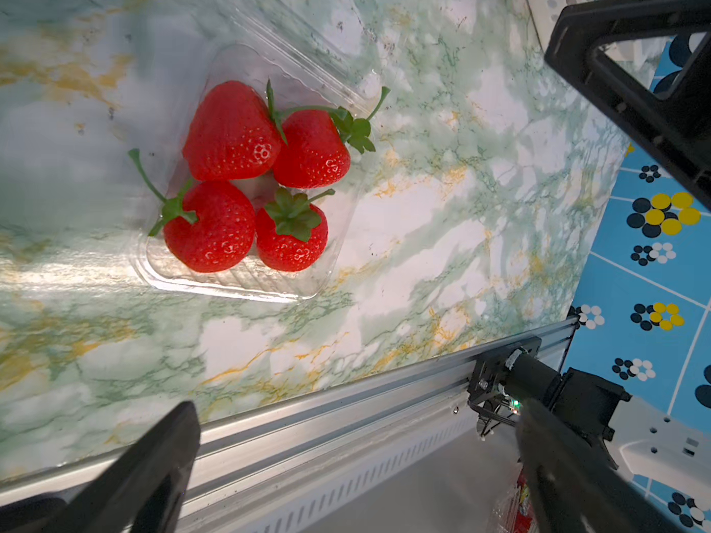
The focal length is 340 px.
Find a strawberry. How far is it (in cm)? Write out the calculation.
Position in the image: (232, 134)
Opposite edges: (207, 93), (247, 178)
Span in pixels = sqrt((247 - 207)**2 + (178 - 93)**2) = 94 px
Actual span ~ 4.0 cm
Distance = focal length * actual span / span in pixels = 340 * 4.0 / 94 = 14.5 cm
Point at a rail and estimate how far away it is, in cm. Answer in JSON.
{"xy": [322, 414], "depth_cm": 28.1}
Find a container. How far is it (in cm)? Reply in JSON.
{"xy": [237, 286], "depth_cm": 20.0}
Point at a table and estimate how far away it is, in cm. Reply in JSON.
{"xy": [3, 161], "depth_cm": 12.6}
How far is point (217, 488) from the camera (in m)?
0.23
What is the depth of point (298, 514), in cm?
29.5
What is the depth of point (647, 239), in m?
0.65
